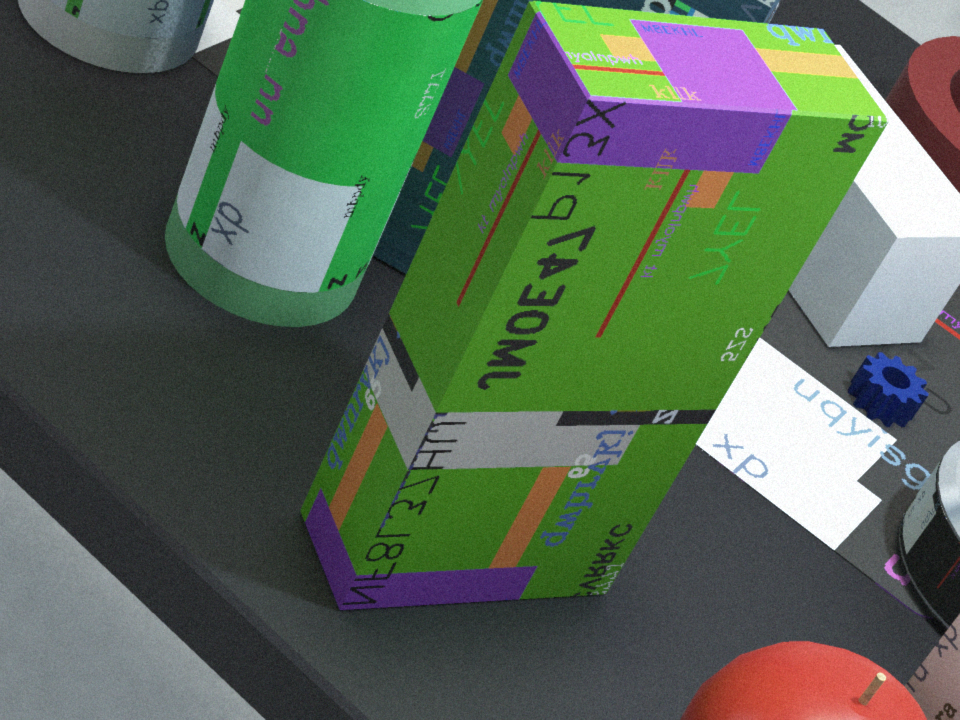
- How far back from the box near (583, 301) is the gear near (888, 390) along the optical axis in mm?
- About 210 mm.
- Please give distance of the box near (583, 301) from the gear near (888, 390). Use mm.
- roughly 241 mm
- From this vantage point, how far off is point (155, 32) in mm?
- It's 743 mm away.
- how far away is point (355, 491) from the camera in this shot
Use mm.
- It's about 596 mm away.
- What's the z-distance of point (543, 452) from the camera in mm?
- The camera is 585 mm from point (543, 452).
